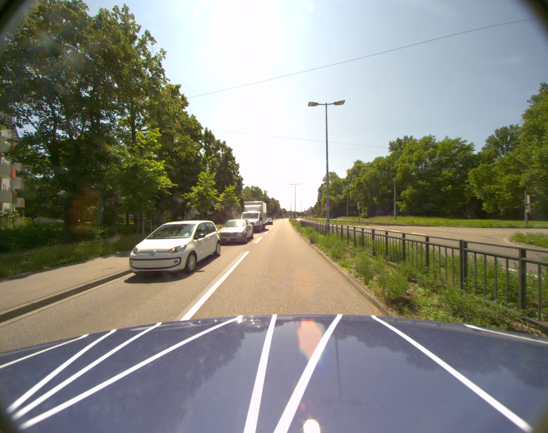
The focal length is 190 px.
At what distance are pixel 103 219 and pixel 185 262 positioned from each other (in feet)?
49.0

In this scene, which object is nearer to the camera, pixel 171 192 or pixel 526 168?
pixel 171 192

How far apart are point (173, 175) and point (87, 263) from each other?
17401 millimetres

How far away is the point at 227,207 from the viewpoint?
2624cm

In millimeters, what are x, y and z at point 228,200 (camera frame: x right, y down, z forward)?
(-6601, -2580, 27118)

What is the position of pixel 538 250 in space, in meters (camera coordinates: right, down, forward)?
(11.73, 1.41, 8.57)

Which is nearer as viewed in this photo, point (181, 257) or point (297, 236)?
point (181, 257)

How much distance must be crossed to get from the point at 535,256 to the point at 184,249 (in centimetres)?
1332

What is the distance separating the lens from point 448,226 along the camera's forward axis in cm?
2274

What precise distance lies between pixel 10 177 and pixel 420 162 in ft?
266

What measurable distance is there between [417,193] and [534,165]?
2178 cm

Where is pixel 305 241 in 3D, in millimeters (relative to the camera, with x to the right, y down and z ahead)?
(1871, 1436, 11845)

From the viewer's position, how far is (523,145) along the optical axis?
35.5 m

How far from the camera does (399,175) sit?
56.7 metres

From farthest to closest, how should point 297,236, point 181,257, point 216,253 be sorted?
point 297,236 → point 216,253 → point 181,257

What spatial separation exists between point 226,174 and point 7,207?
26.8 metres

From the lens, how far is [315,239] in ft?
32.2

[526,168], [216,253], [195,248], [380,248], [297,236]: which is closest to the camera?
[195,248]

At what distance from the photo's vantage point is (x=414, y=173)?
57.5 metres

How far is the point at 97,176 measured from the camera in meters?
11.5

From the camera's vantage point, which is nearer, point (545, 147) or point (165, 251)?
point (165, 251)

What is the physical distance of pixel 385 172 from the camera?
6803 centimetres

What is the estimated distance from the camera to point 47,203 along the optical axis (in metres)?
42.3
